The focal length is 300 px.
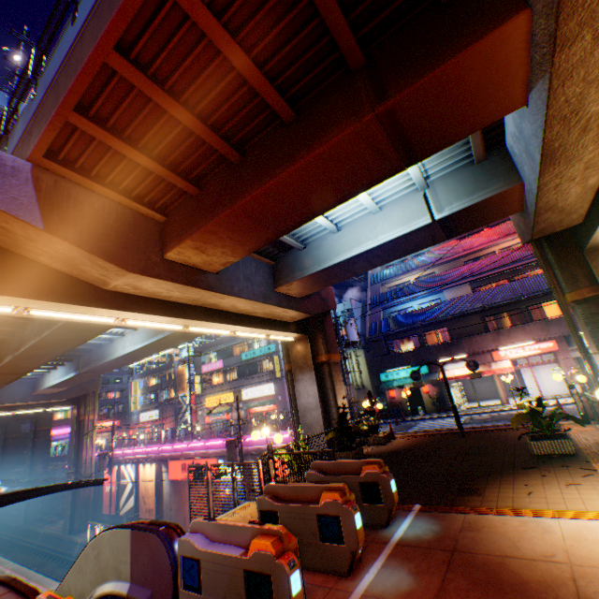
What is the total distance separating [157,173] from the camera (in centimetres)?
800

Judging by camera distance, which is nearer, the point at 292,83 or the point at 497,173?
the point at 292,83

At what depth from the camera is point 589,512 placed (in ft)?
17.6

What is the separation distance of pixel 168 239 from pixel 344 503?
851cm

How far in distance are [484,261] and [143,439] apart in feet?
195

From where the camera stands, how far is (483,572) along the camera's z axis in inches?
168

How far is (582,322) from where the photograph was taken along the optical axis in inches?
441

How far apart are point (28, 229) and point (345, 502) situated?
8.84m

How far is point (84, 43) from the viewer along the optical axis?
5805 mm

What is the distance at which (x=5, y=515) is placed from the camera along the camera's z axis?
44062 mm

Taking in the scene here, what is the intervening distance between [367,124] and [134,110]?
17.2 feet

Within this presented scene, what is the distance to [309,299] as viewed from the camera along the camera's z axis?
16.0 metres

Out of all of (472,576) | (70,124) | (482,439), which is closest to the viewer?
(472,576)

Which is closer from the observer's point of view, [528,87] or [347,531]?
[347,531]

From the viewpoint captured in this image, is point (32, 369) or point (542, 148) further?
point (32, 369)

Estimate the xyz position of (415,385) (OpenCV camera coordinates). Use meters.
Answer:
(5.81, 4.30, 15.05)

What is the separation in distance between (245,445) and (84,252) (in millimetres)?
19580

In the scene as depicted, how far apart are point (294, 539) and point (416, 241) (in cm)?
1024

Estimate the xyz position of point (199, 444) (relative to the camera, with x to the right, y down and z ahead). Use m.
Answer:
(-8.47, 12.28, 25.44)

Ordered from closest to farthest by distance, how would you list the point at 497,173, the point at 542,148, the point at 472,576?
the point at 472,576
the point at 542,148
the point at 497,173

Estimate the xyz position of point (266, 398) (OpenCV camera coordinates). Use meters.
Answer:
(-4.01, 11.91, 36.12)

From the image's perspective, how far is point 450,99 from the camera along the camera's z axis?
226 inches

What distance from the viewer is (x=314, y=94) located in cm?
679
